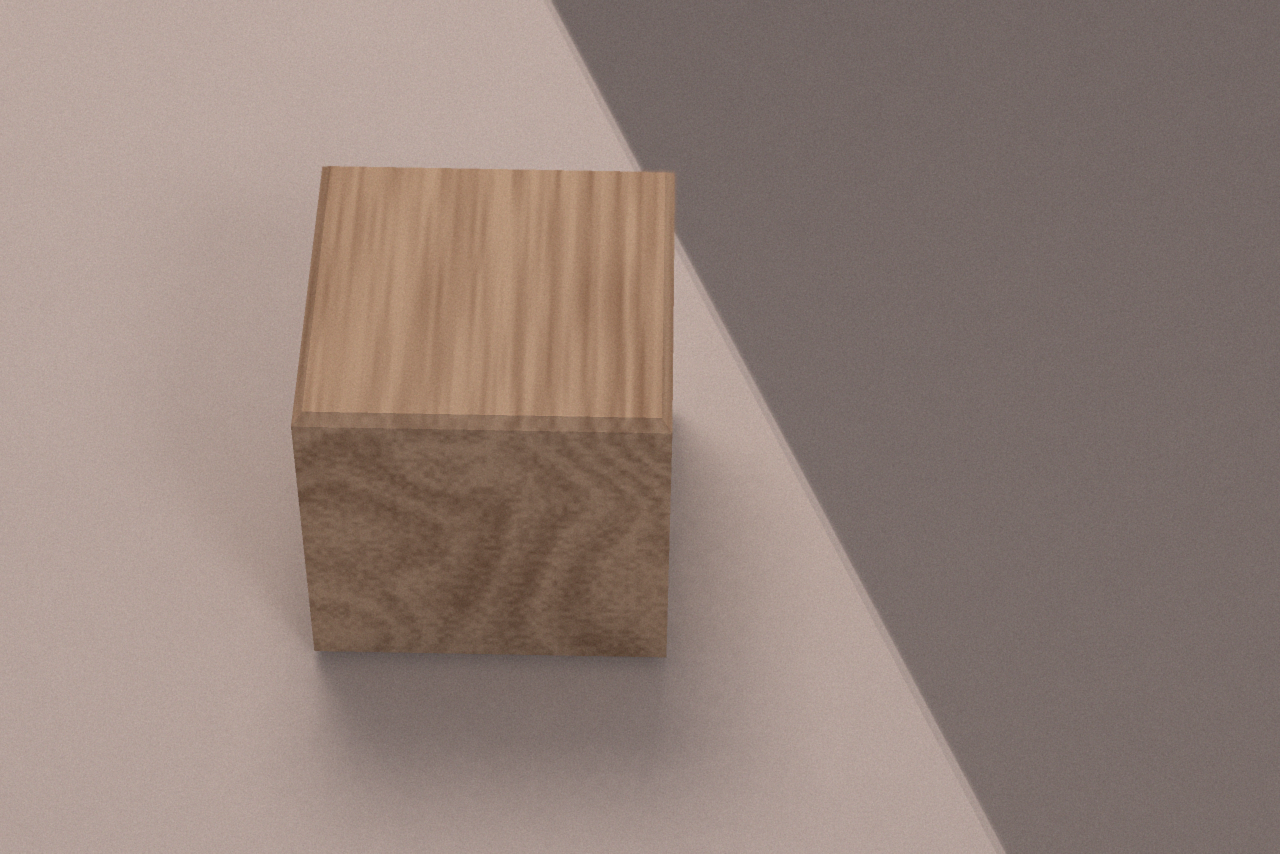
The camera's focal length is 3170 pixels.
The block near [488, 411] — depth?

40.5 centimetres

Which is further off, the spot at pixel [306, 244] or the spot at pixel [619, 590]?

The spot at pixel [306, 244]

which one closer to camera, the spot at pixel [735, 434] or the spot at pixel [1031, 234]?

The spot at pixel [735, 434]

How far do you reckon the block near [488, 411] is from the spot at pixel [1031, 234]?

146.3 centimetres

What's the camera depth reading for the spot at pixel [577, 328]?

41.5 centimetres

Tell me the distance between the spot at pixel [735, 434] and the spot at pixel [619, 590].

4.9 centimetres

